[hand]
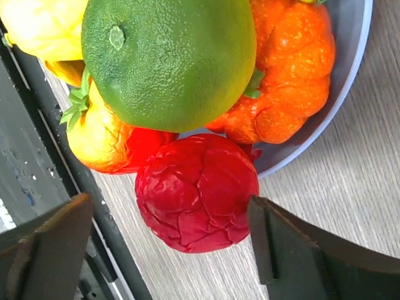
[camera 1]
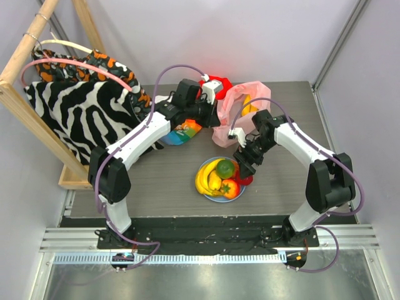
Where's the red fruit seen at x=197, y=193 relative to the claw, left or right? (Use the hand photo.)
right
